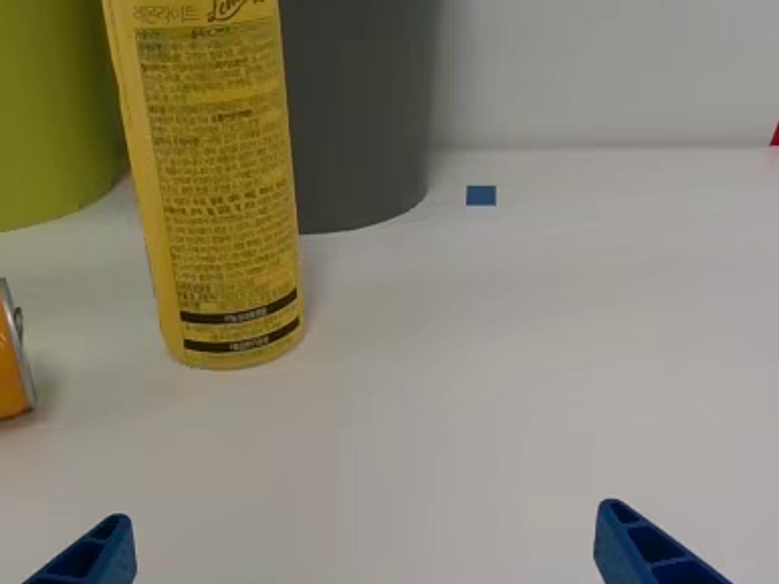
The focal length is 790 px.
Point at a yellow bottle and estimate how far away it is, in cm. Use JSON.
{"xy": [192, 13], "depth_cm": 26.4}
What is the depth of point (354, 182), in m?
0.456
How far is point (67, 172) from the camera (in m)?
0.508
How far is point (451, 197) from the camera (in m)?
0.516
